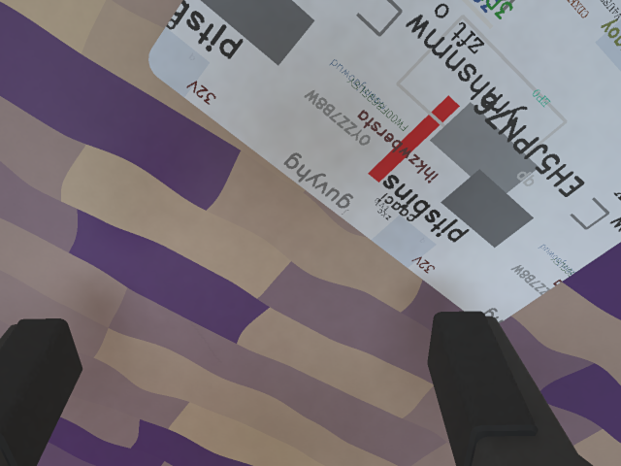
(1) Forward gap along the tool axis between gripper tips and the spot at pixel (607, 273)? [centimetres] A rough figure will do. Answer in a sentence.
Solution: Ignoring sideways offset, the spot at pixel (607, 273) is ahead of the fingertips along the gripper's axis by 2 centimeters.
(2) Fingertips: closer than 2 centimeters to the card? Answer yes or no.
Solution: No.
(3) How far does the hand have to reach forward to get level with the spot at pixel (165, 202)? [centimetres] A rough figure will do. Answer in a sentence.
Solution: The along-axis distance from the fingertips to the spot at pixel (165, 202) works out to 2 centimeters.
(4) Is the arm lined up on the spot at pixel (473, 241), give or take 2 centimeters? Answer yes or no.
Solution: No.
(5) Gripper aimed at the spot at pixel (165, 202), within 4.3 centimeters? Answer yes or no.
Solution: Yes.
